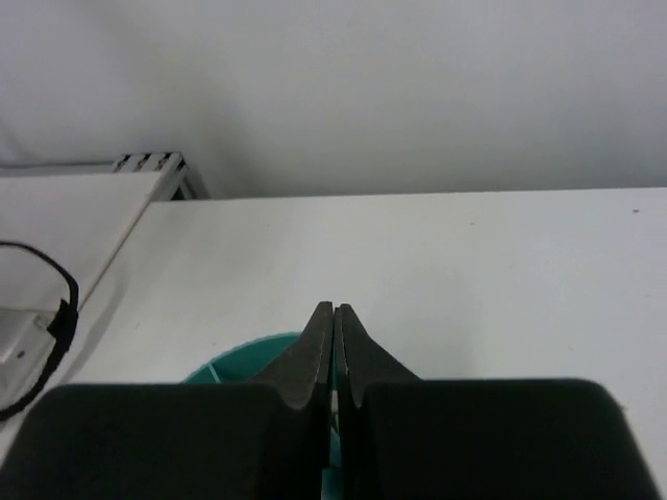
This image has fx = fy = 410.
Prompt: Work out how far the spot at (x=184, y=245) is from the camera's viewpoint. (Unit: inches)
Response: 15.9 in.

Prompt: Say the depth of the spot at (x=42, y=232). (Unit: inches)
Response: 17.4 in.

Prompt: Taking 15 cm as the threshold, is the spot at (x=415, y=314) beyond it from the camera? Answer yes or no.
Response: Yes.

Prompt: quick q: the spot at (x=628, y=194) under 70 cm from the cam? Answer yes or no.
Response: Yes.

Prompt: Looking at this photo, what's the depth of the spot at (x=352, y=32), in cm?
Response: 39.1 cm.

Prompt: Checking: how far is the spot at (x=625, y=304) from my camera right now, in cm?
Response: 28.7 cm.

